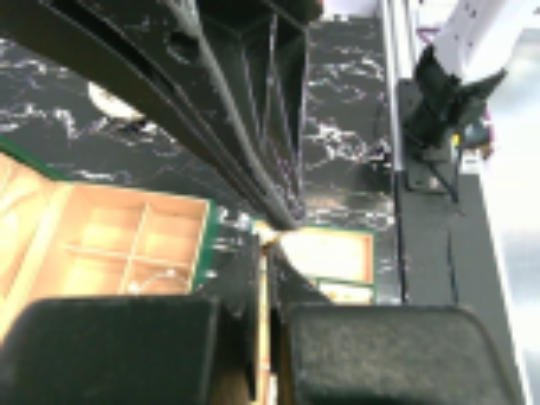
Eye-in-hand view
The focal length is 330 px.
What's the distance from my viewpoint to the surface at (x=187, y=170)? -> Approx. 0.460m
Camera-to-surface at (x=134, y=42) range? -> Approx. 0.082m
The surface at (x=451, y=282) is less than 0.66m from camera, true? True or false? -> True
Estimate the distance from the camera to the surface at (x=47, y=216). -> Approx. 0.367m
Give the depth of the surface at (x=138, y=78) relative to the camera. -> Approx. 0.094m
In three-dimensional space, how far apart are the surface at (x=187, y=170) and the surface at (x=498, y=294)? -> Approx. 0.429m
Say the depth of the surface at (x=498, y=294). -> Approx. 0.397m
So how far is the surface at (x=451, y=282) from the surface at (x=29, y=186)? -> Approx. 0.499m
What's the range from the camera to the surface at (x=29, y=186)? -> Approx. 0.349m
